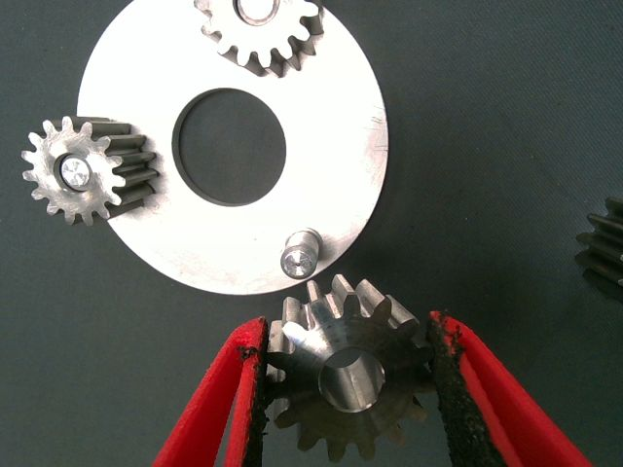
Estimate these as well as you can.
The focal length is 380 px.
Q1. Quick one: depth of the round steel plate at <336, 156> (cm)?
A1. Around 16.2 centimetres.

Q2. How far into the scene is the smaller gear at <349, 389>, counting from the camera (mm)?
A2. Around 91 millimetres.

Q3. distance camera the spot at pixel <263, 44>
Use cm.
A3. Around 12.7 centimetres.

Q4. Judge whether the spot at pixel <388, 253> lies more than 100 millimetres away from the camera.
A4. Yep.

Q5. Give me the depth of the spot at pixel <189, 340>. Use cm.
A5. Around 19.2 centimetres.

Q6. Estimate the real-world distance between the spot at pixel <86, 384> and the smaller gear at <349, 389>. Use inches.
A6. Around 7.1 inches.

